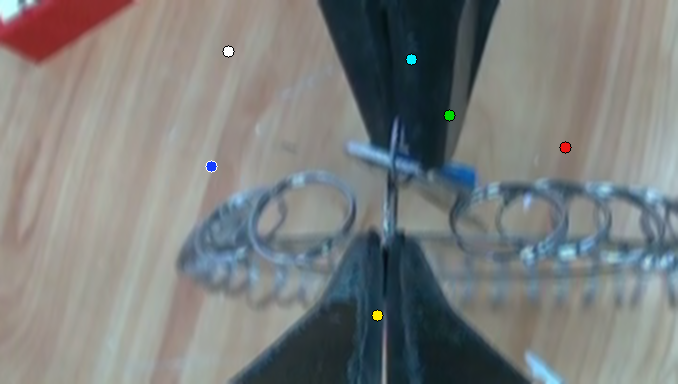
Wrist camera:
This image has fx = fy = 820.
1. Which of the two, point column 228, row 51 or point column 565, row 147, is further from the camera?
point column 228, row 51
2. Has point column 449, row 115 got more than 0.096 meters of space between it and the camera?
Yes
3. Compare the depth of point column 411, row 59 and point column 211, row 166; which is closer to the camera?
point column 411, row 59
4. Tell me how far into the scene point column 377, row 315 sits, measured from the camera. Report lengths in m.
0.11
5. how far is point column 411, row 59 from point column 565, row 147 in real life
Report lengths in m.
0.21
